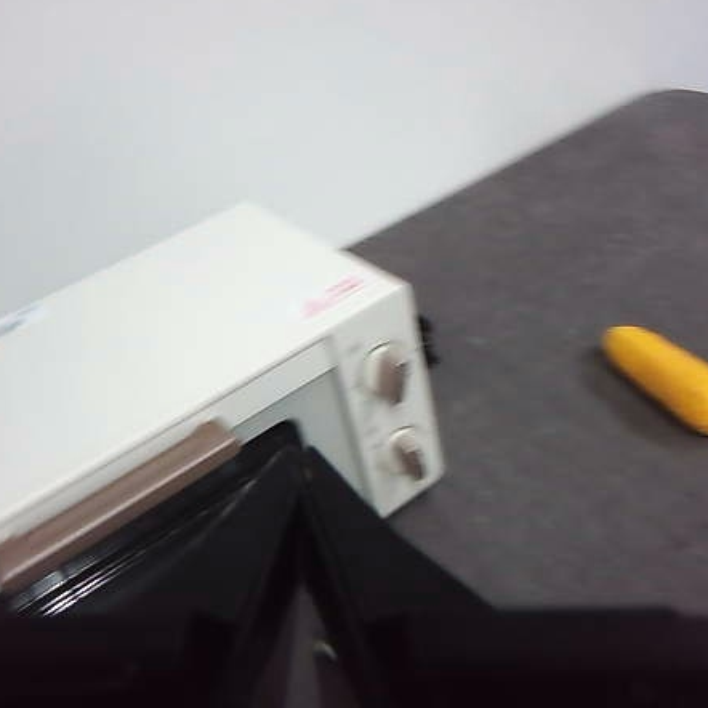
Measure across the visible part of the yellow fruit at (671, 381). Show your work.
True size ≈ 4.3 cm
Edge pixels: (659, 399), (690, 355)
Size in the image = √((690 - 659)² + (399 - 355)²) = 54 px
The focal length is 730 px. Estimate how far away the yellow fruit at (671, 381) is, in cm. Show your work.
Distance = focal length × true size / size in the image = 730 × 4.3 / 54 = 58.1 cm
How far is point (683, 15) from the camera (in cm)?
104.1
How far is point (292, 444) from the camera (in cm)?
45.6
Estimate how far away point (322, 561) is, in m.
0.095
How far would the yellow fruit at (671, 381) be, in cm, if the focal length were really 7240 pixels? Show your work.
Distance = focal length × true size / size in the image = 7240 × 4.3 / 54 = 576.5 cm
